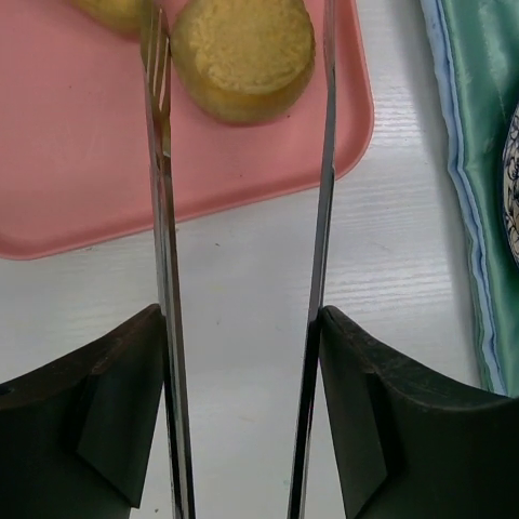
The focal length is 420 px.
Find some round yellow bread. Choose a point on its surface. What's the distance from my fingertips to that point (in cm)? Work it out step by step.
Where the fingertips would meet: at (243, 311), depth ≈ 14.9 cm
Round yellow bread: at (241, 55), depth ≈ 18.0 cm
Ahead = object depth - fingertip depth = 18.0 - 14.9 = 3.1 cm
Right of the fingertips ≈ -0.2 cm
Down from the fingertips ≈ -10.6 cm
Distance = √(ahead² + right² + down²) = √(3.1² + (-0.2)² + (-10.6)²) = 11.0 cm
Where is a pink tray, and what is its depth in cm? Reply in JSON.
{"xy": [41, 141], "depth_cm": 21.3}
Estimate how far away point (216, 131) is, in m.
0.22
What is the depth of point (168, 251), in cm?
23.2
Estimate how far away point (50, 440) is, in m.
0.07
